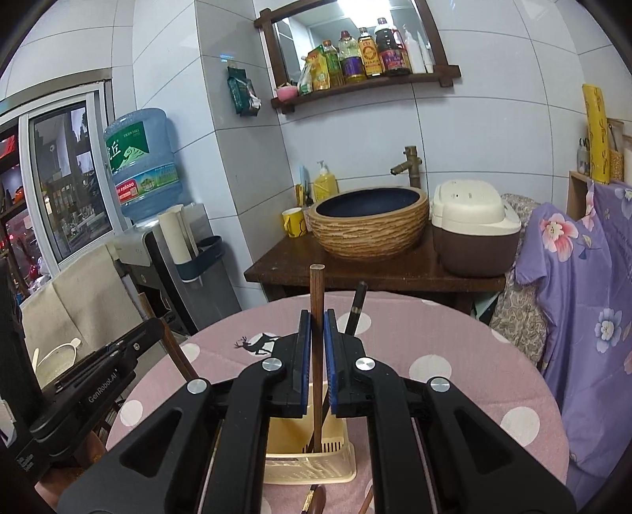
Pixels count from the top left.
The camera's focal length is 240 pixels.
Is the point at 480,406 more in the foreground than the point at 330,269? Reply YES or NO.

YES.

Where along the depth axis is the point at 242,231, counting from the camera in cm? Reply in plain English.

Looks like 81.0 cm.

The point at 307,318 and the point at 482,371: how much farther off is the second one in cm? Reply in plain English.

Close to 17.2 cm.

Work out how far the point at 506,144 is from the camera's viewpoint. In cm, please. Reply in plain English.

Approximately 64.7 cm.

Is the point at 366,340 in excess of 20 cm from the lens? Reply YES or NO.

YES.

